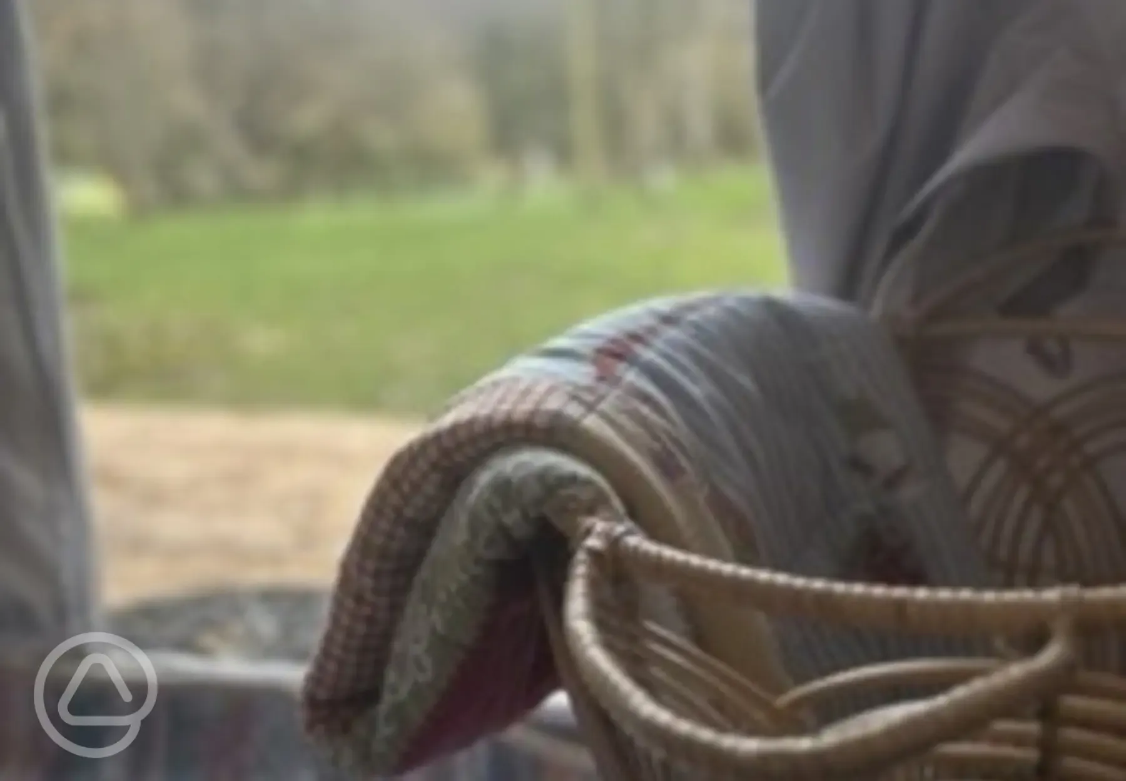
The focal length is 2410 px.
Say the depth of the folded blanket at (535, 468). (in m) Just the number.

1.49

